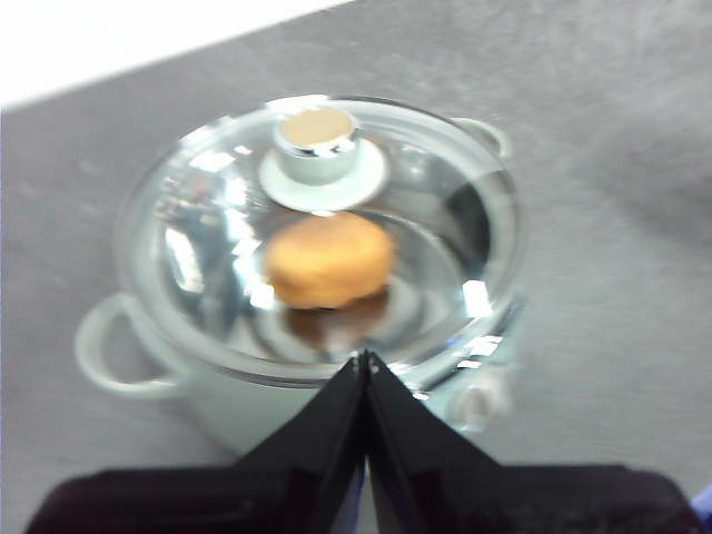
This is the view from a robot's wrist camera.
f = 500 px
Estimate the camera's range to the pot at (213, 384).
10.1 inches
Is it the point at (139, 151) or the potato at (330, 259) that's closer to the camera?
The potato at (330, 259)
How far away does the knob at (319, 146) sit from the point where this was shot?
10.0 inches
How far from the camera would you say the point at (309, 250) is?
12.9 inches
how far away is the seated lid at (324, 234) from the camera in this shot
13.1 inches
what is distance of the point at (154, 57) to the camera
28.3 inches
Distance of the point at (230, 218) from the lens?
14.2 inches
depth from camera for the point at (367, 25)
30.2 inches
